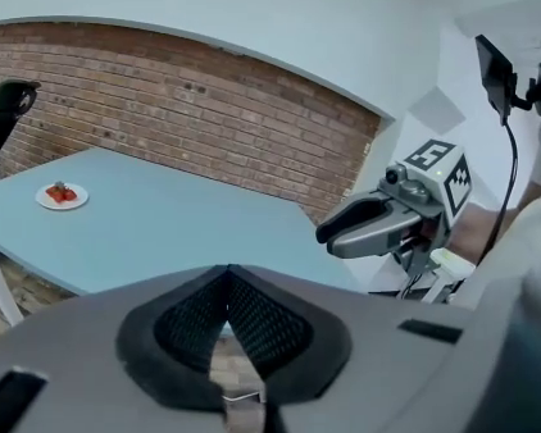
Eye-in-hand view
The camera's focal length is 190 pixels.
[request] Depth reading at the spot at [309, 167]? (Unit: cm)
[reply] 110.1 cm
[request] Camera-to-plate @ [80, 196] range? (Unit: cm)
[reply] 39.1 cm
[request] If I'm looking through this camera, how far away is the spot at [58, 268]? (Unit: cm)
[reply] 23.1 cm
